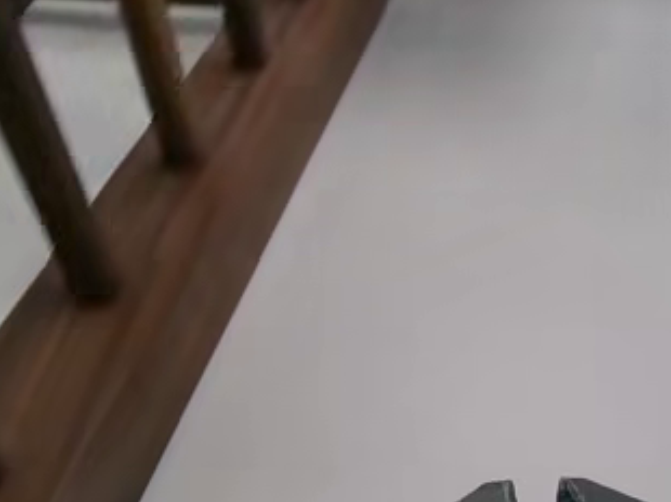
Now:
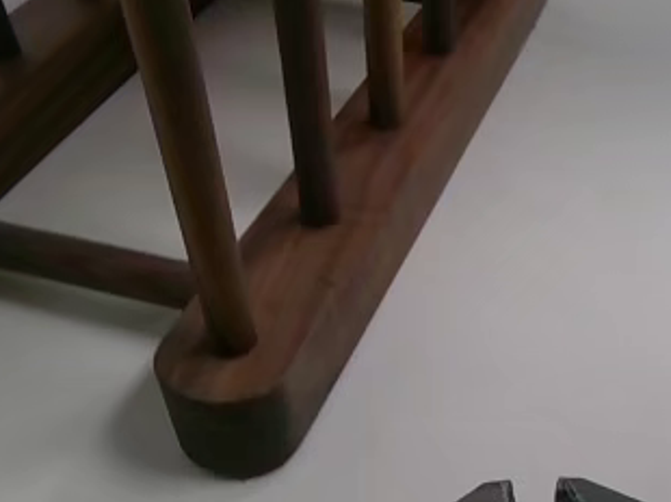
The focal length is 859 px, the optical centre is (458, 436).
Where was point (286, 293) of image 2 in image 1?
[50, 402]
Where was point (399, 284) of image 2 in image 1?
[221, 356]
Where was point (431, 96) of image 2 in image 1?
[243, 122]
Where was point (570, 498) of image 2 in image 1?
on the gripper
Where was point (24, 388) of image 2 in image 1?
out of view
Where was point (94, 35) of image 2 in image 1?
out of view
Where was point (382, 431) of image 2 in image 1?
out of view
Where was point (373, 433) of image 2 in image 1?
out of view
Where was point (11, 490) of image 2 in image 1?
out of view
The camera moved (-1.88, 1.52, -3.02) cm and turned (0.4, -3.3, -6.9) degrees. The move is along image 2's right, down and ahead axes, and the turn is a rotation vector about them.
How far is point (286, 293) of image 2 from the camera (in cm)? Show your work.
Match in image 1: (50, 402)
Lens distortion: small
Without the rotation = (50, 402) rotated by (-0.4, 3.3, 6.9) degrees = (116, 364)
Parallax in x = 116 - 286 = -170 px
Pixels from centre = 116 - 458 = -342 px
Depth = (focal length · move right - pixels from centre · move ahead) / parallax = (859 · (-1.88) - (-342) · (-3.02)) / (-170) = (-1614.92 - 1032.84) / (-170) = -2647.76 / (-170) = 15.6 cm
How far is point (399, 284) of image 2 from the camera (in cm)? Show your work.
Match in image 1: (221, 356)
Lens distortion: small
Without the rotation = (221, 356) rotated by (-0.4, 3.3, 6.9) degrees = (284, 339)
Parallax in x = 284 - 399 = -115 px
Pixels from centre = 284 - 458 = -174 px
Depth = (focal length · move right - pixels from centre · move ahead) / parallax = (859 · (-1.88) - (-174) · (-3.02)) / (-115) = (-1614.92 - 525.48) / (-115) = -2140.4 / (-115) = 18.6 cm
